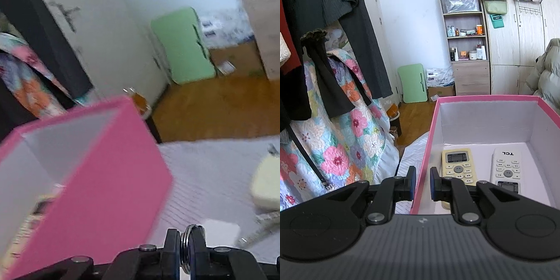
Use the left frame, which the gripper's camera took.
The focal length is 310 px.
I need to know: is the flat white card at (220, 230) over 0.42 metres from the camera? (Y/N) N
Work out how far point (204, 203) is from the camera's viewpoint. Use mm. Roughly 289 millimetres
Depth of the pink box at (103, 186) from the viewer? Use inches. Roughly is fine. Roughly 10 inches
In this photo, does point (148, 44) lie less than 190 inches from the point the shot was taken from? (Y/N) Y
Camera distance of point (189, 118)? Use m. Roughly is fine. Roughly 2.02 metres
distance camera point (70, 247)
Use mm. Roughly 206 millimetres
